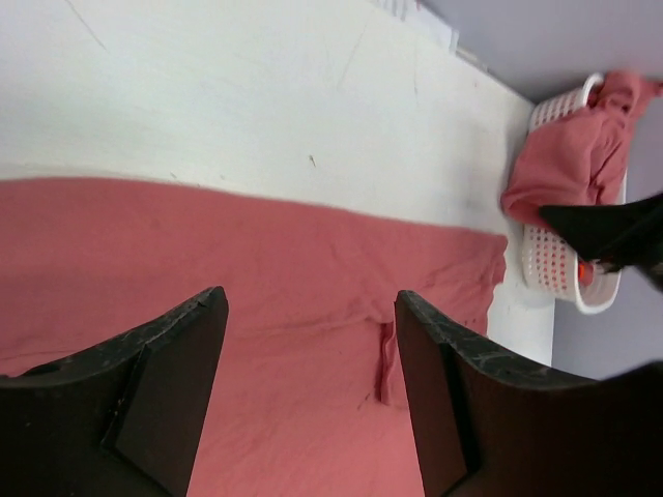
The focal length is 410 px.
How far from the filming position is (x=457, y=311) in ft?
1.686

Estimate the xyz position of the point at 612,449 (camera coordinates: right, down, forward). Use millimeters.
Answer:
(30, 21, 42)

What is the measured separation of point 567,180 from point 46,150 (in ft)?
1.921

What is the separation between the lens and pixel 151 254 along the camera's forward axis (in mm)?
271

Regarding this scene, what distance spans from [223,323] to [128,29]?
0.720 feet

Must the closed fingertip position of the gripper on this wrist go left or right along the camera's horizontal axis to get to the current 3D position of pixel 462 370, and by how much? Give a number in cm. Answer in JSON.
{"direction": "right", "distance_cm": 3.2}

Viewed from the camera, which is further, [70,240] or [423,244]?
[423,244]

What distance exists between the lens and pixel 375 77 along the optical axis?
408 millimetres

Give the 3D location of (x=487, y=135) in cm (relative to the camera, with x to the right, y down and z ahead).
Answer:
(22.5, -16.1, 55.6)

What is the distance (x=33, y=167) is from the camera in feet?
0.754

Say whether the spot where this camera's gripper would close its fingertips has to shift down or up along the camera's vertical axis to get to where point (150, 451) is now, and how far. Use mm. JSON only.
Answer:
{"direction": "down", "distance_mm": 27}

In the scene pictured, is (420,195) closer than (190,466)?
No

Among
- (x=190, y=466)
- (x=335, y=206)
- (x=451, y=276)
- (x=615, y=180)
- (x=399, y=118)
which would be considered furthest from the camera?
(x=615, y=180)

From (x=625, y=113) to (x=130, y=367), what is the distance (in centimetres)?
75.1

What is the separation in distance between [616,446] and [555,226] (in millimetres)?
459

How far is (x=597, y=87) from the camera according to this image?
59.0cm

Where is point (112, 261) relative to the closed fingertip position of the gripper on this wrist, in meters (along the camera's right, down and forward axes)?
(-0.128, -0.011, 0.105)

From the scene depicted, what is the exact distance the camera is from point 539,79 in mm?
606

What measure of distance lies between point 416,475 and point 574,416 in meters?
0.505

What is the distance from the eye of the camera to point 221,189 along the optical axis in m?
0.306

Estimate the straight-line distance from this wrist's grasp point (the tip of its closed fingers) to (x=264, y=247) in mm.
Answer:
186

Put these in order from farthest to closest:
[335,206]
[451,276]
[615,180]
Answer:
[615,180], [451,276], [335,206]

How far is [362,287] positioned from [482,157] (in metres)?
0.283

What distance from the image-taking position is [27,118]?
0.744 feet

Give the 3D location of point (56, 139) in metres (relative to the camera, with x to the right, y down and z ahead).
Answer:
(-0.157, -0.066, 0.236)

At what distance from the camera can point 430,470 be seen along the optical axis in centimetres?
10.0

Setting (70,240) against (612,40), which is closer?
(70,240)
